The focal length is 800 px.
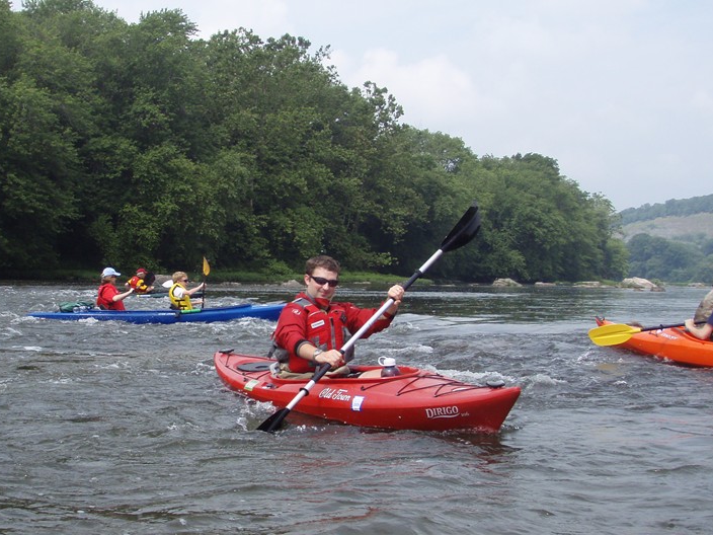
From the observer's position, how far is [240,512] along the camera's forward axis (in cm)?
399

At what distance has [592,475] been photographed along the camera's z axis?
470 centimetres

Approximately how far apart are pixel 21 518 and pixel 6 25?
31.2m

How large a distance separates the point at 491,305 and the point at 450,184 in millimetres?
29266

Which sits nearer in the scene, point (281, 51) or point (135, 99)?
point (135, 99)

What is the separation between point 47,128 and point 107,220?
516 cm

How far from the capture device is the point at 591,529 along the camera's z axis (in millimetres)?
3787

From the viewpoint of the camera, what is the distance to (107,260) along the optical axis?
33.1 m

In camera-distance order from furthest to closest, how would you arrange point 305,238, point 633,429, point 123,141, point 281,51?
point 281,51
point 305,238
point 123,141
point 633,429

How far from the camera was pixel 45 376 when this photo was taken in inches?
321

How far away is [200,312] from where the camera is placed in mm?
14920

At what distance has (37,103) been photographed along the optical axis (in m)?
28.9

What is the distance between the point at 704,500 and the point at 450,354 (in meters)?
6.71

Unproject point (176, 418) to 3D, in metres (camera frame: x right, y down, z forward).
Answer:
(-1.42, 1.20, 6.32)

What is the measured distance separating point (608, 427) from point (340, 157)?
39.0m

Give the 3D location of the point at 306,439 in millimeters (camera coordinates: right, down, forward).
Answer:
(-364, 1248, 5790)

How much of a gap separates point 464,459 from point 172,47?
109ft

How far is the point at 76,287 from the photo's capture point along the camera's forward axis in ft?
86.5

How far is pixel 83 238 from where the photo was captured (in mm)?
34836

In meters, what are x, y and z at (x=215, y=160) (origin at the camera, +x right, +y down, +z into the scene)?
(-6.59, -4.99, 37.26)

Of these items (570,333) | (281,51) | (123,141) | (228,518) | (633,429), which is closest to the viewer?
(228,518)

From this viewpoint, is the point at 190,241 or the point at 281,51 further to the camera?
the point at 281,51

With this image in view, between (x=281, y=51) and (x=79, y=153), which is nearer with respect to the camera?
(x=79, y=153)
